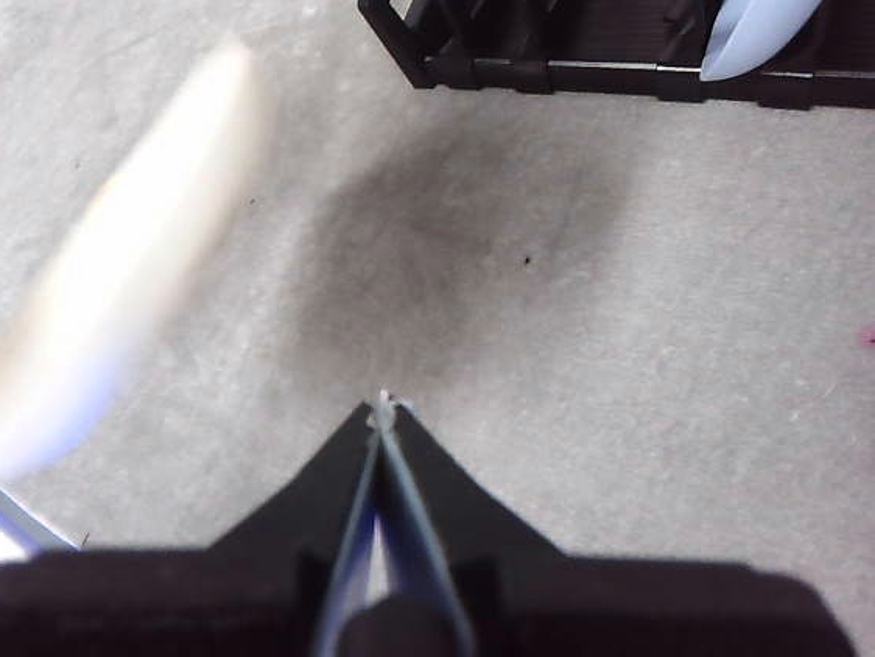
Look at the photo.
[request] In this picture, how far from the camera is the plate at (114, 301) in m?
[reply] 0.290 metres
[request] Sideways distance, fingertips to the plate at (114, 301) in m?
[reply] left: 0.113 metres
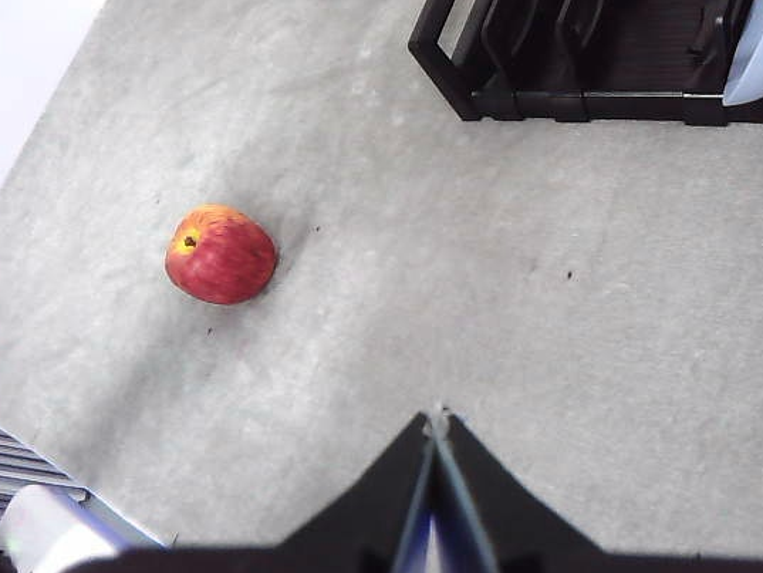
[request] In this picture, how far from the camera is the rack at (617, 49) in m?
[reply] 0.422 metres
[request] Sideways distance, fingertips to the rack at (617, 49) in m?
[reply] right: 0.115 metres
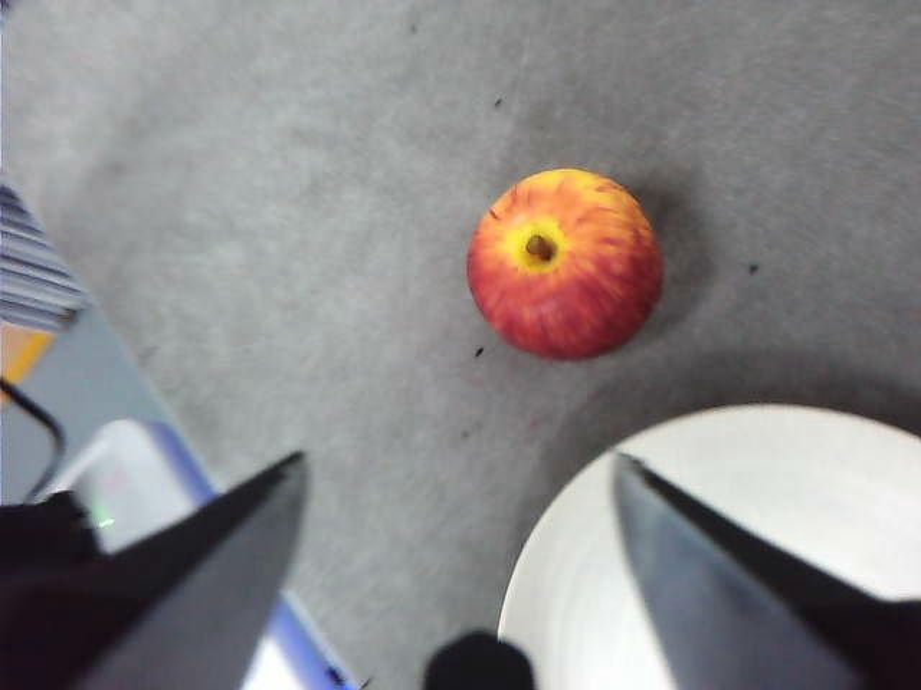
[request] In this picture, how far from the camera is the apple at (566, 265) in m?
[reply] 0.222 metres
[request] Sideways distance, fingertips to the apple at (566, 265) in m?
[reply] right: 0.033 metres
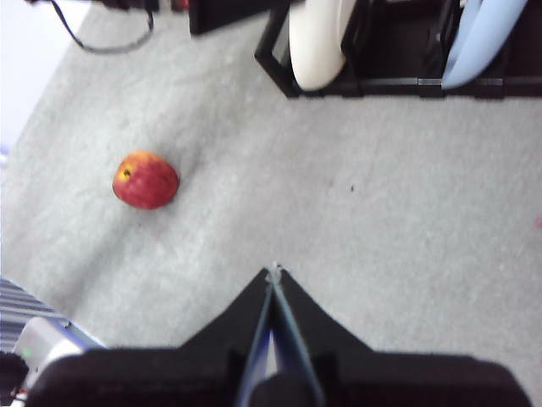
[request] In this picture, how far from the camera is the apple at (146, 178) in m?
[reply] 0.462 metres
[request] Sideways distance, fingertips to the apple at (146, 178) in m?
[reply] left: 0.158 metres
